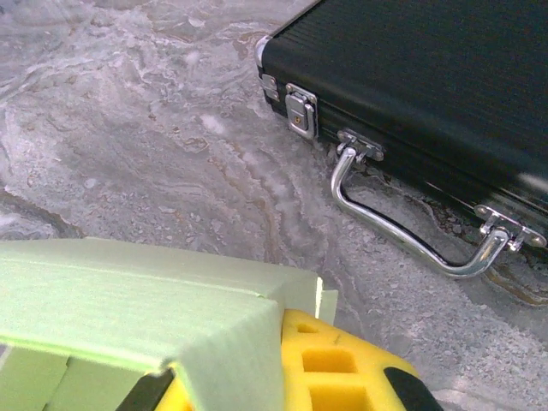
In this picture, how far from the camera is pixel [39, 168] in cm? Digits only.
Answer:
30.1
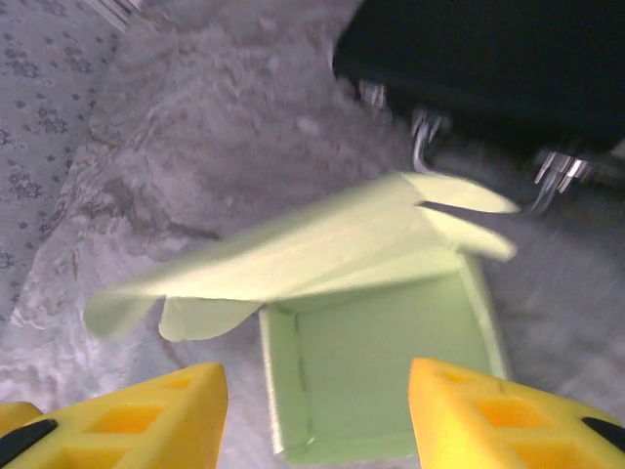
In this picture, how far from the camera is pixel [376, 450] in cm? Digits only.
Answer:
26.4
